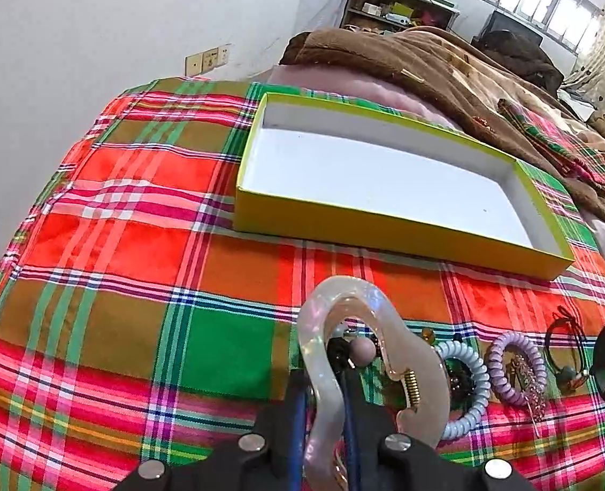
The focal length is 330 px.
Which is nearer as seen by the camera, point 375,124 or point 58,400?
point 58,400

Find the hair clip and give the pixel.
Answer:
(369, 396)

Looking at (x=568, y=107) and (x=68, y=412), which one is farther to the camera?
(x=568, y=107)

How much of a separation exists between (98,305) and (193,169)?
0.13 meters

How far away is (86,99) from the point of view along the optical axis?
69.9 centimetres

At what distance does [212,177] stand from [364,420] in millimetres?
203

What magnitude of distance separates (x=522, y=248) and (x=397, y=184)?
11.7cm

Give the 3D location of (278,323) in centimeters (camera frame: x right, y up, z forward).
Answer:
(-1.3, -4.0, 16.7)

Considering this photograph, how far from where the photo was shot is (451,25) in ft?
6.00

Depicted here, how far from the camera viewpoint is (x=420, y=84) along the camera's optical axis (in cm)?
47.0

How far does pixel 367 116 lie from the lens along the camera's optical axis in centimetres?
29.5

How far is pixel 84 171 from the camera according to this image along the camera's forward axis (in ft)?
0.72

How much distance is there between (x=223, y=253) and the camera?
0.623ft

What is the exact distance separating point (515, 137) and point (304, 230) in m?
0.62

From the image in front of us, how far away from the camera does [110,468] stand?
4.08 inches

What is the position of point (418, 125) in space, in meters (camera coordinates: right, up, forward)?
(0.112, 0.122, 0.299)

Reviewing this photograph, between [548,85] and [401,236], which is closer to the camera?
[401,236]

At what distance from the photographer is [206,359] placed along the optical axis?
14.7 cm
